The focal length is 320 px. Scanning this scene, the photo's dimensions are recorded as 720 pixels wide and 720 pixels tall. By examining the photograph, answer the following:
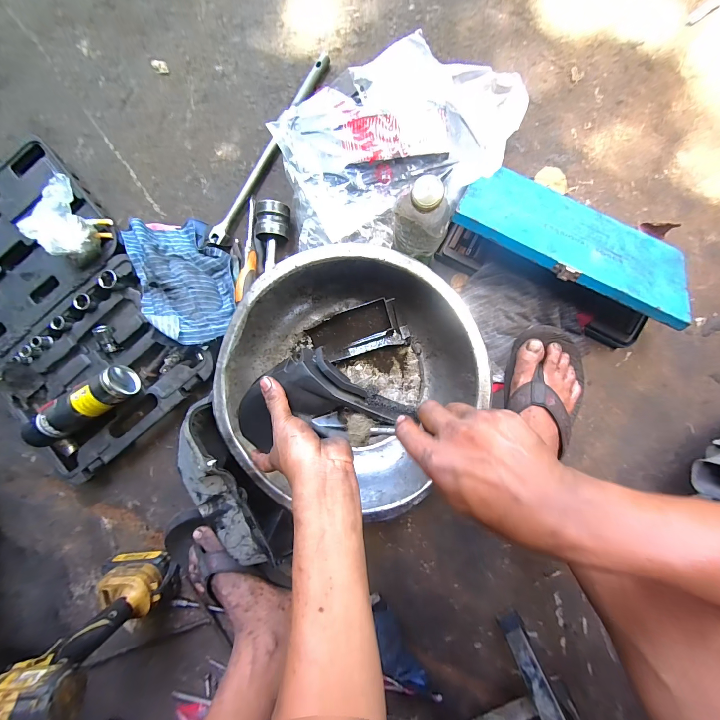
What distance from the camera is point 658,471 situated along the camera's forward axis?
0.491m

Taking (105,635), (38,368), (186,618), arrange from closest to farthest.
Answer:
(105,635) → (38,368) → (186,618)

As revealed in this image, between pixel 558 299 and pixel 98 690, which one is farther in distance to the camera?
pixel 98 690

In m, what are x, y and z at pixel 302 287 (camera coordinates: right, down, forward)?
(-0.085, -0.106, 0.461)

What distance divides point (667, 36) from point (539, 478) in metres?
0.729

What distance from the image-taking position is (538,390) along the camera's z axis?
435mm

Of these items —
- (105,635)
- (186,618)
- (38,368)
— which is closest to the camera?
(105,635)

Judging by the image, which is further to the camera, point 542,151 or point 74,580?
point 74,580

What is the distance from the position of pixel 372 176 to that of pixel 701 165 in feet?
1.663

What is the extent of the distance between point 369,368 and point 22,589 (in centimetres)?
81.4

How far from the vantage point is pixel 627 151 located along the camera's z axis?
0.487m

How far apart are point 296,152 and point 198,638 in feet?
2.771

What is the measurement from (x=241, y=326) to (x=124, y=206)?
347 millimetres

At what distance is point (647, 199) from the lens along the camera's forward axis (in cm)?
48.7

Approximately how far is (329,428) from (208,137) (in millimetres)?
538

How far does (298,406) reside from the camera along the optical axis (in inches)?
13.41

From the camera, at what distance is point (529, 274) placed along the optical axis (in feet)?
1.468

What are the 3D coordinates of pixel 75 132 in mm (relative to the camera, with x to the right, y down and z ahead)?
(-496, -397, 550)

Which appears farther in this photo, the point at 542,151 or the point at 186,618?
the point at 186,618

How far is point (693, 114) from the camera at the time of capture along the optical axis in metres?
0.480

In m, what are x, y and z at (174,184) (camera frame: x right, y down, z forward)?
(-0.318, -0.300, 0.540)

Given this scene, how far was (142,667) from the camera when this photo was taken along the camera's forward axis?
0.594 m

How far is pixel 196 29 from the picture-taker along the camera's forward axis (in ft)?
1.756
